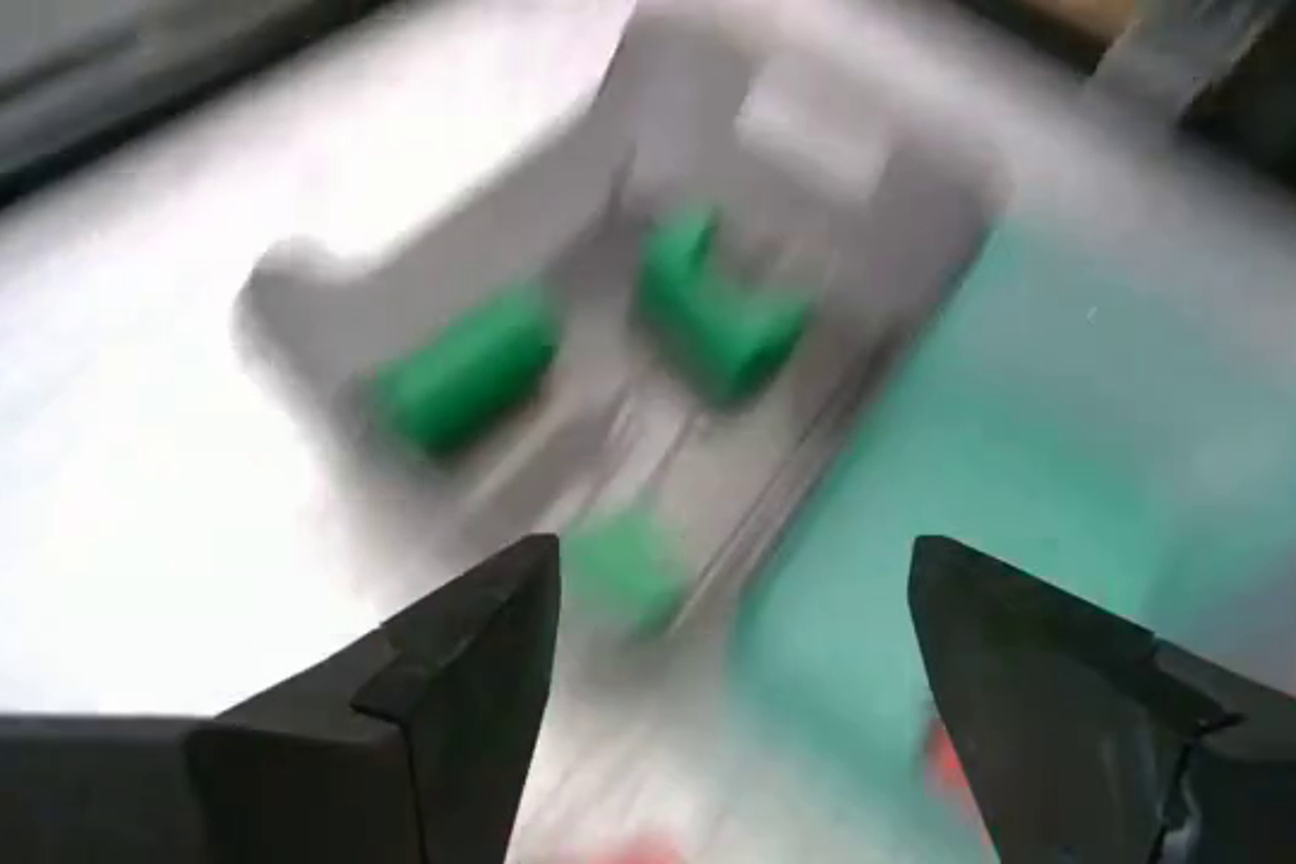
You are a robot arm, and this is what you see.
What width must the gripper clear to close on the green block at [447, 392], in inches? Maybe 1.3in.
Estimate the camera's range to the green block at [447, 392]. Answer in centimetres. About 22.9cm from the camera.
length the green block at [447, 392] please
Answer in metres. around 0.063m
